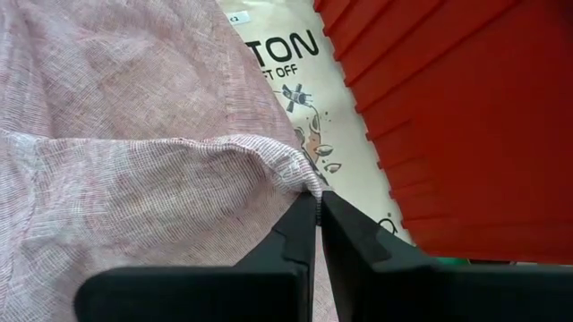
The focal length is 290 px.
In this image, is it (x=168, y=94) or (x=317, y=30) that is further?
(x=317, y=30)

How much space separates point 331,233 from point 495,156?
170mm

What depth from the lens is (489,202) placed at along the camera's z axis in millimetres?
208

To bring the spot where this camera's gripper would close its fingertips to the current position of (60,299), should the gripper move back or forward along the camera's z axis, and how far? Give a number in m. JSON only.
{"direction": "forward", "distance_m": 0.033}

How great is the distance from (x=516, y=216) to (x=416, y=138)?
0.301 feet

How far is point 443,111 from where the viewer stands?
0.724 ft

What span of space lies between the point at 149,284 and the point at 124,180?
5.18 inches

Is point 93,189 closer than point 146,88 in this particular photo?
Yes

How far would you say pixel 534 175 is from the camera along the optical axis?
178mm

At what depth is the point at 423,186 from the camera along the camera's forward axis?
0.260m

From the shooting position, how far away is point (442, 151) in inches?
9.12

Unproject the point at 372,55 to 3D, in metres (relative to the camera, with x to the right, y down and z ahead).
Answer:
(0.080, -0.099, 0.271)

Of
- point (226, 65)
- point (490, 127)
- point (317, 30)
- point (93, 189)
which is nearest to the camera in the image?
point (93, 189)

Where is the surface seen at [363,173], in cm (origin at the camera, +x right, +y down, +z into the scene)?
(7.9, 1.3, 30.3)

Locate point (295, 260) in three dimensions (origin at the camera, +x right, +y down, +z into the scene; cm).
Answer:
(0.2, 2.1, 6.1)

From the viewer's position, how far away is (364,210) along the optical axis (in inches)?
11.50

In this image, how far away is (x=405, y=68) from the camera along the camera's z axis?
0.242 m

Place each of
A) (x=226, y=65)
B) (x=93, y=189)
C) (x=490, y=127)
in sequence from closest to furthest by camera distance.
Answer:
(x=93, y=189) < (x=490, y=127) < (x=226, y=65)

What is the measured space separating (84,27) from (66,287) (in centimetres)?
19.5

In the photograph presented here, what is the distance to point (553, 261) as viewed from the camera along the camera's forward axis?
183 millimetres

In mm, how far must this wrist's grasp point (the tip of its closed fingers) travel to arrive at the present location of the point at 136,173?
96

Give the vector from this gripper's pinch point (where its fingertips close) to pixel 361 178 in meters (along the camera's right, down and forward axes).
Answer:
(0.066, -0.001, 0.192)

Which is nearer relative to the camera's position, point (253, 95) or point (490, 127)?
point (490, 127)

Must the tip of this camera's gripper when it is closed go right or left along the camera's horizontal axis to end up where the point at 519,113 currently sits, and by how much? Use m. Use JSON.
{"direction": "right", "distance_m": 0.131}

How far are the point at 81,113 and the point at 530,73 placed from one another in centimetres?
28.3

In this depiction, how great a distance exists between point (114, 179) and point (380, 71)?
9.07 inches

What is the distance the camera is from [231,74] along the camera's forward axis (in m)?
0.253
